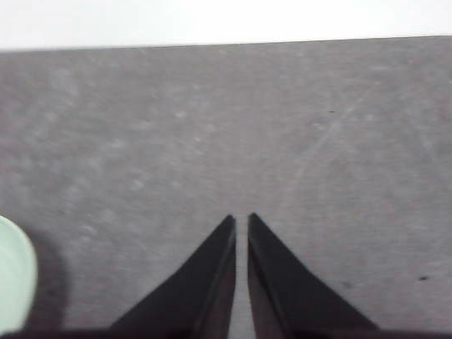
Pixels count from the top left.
The vertical component of the green plate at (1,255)'s offset from the gripper axis, in the wrist image, is 9.9 centimetres down.
The gripper's remaining advance to be level with the green plate is 11.0 centimetres.
